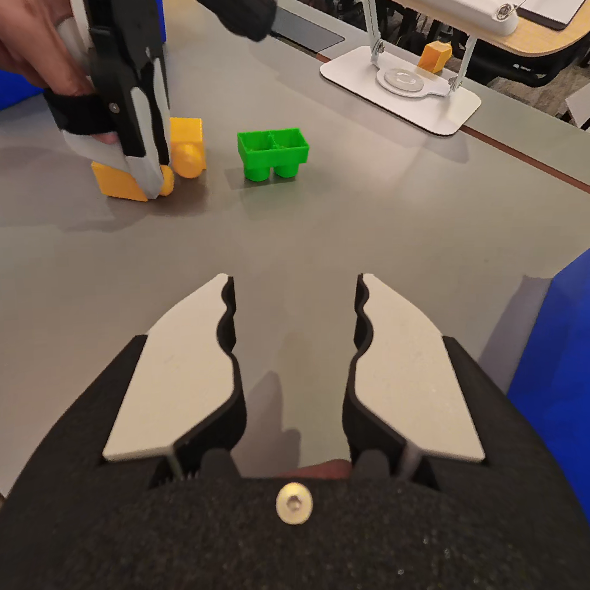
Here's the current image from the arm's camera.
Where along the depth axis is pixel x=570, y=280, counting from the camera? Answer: 24.8 centimeters
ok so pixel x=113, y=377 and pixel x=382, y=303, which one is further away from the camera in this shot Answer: Pixel x=382, y=303
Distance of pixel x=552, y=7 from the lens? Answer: 27.9 centimeters
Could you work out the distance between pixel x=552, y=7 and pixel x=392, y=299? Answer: 38.3 centimeters
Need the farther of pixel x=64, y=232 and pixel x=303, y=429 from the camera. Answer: Pixel x=64, y=232
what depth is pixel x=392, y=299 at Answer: 10.6 centimeters
